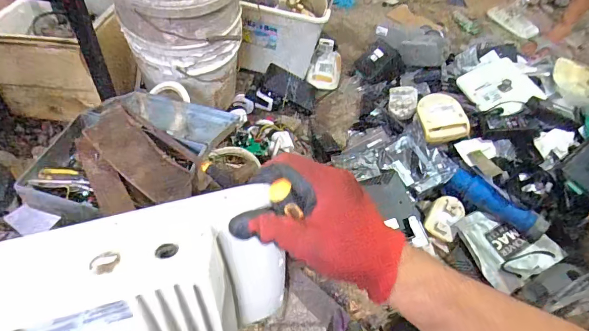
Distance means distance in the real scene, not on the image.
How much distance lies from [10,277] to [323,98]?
1.083m

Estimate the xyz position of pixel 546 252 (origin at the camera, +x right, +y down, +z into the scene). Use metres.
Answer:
(0.585, 0.201, 0.880)

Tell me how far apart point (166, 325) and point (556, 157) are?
1011mm

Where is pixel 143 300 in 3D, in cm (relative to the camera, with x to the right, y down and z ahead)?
(-11.8, 10.6, 29.7)

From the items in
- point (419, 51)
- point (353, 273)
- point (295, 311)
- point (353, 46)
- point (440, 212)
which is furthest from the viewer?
point (353, 46)

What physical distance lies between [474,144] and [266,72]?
2.208ft

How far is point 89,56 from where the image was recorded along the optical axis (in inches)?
35.21

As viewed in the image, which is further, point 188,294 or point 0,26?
point 0,26

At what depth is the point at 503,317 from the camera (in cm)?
28.2

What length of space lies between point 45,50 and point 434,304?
1.021 meters

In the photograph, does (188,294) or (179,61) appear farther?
(179,61)

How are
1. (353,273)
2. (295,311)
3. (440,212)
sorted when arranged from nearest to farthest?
1. (353,273)
2. (295,311)
3. (440,212)

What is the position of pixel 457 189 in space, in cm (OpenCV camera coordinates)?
(42.9, 6.4, 100.0)

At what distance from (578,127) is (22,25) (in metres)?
1.516

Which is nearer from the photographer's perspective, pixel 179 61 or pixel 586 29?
pixel 179 61

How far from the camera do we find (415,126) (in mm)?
1068

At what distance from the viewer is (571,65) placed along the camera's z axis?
3.590ft

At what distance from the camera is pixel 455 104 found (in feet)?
3.362

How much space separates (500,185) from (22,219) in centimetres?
118.8

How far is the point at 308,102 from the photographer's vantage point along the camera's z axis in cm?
124.1

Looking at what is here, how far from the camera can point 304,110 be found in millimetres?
1224

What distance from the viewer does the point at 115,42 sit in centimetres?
109.4

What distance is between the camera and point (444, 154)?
101.1 cm
